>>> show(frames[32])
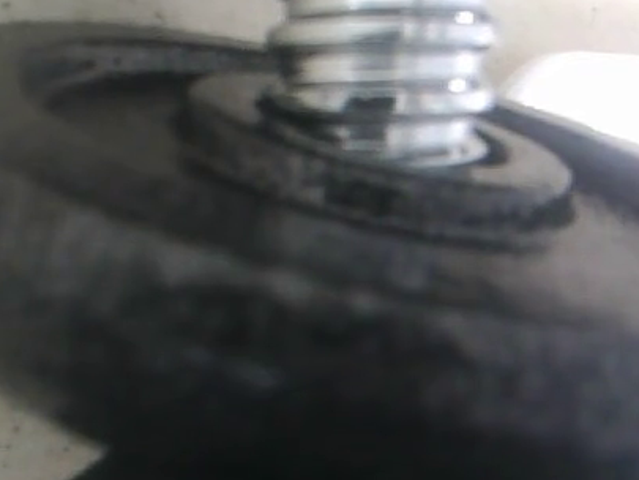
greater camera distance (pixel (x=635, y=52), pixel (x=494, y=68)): Pixel (x=635, y=52)
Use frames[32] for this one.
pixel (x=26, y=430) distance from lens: 0.112 m
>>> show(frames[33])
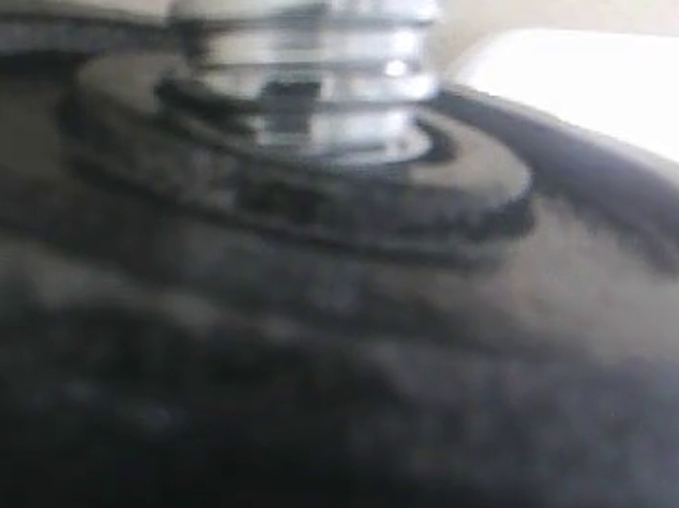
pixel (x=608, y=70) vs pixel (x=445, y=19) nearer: Pixel (x=445, y=19)
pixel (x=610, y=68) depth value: 0.197 m
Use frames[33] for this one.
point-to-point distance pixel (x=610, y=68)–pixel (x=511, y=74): 0.034 m
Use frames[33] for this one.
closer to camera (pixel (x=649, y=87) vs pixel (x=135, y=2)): Pixel (x=135, y=2)
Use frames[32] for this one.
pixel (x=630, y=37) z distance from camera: 0.184 m
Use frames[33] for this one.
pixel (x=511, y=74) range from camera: 0.174 m
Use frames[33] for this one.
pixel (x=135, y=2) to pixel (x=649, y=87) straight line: 0.131 m
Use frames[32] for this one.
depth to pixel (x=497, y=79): 0.158 m
